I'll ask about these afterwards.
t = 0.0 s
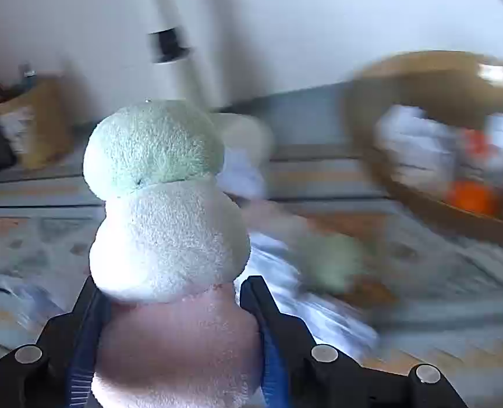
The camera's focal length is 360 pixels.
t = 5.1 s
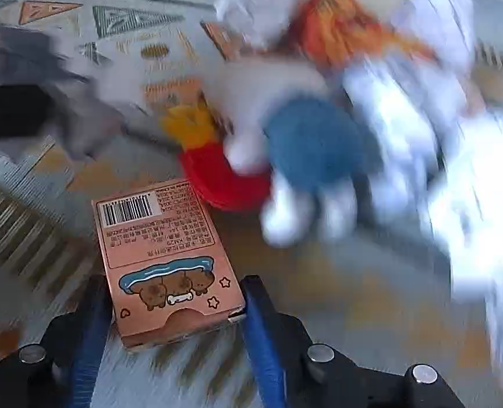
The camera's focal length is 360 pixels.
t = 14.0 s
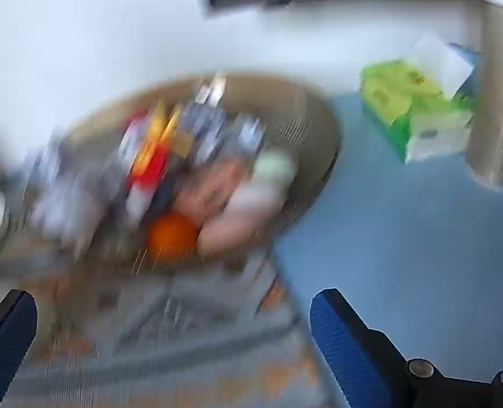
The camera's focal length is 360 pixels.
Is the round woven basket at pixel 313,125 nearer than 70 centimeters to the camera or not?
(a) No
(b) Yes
b
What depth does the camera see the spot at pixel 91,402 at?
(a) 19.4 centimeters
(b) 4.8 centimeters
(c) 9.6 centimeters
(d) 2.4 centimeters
a
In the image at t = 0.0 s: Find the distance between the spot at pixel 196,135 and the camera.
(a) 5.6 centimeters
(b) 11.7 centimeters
b
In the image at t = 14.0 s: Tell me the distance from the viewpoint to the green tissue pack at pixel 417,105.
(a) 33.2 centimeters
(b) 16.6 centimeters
a
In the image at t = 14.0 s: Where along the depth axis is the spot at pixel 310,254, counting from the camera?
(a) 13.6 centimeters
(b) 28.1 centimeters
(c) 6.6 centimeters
b
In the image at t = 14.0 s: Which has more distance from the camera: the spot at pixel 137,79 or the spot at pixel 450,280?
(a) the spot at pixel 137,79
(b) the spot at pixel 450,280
a
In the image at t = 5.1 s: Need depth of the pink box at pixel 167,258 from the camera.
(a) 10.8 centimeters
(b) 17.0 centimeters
a
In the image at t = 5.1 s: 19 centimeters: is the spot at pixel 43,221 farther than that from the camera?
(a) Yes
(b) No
b
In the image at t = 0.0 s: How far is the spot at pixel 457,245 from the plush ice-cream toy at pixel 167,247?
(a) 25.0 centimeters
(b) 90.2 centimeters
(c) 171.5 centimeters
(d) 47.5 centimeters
a
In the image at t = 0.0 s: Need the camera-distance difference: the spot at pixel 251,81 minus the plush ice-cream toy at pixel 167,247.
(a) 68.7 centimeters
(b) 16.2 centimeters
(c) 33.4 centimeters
c
